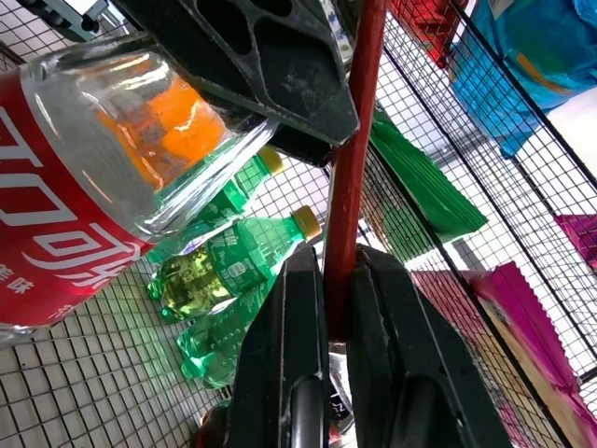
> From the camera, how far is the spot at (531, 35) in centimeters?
26.1 centimetres
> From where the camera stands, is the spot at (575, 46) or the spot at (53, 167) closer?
the spot at (53, 167)
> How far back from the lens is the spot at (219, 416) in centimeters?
27.0 centimetres
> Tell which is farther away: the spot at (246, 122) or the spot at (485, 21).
the spot at (485, 21)
